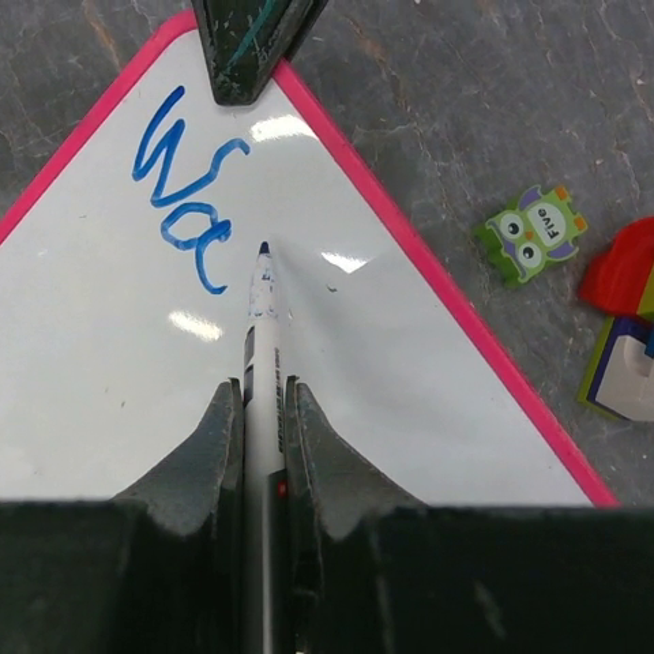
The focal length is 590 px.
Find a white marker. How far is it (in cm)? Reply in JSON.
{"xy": [263, 316], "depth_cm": 15.1}
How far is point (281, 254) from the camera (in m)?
0.192
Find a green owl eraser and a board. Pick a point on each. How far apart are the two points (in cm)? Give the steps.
Green owl eraser: at (529, 235), depth ~ 39.4 cm
Board: at (55, 371), depth ~ 24.2 cm
Difference across the image ~ 27.3 cm
Depth difference = 39.4 - 24.2 = 15.2 cm
Straight-line distance = sqrt(difference across the image**2 + depth difference**2) = sqrt(27.3**2 + 15.2**2) = 31.2 cm
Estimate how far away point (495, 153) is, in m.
0.417
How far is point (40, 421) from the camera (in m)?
0.253
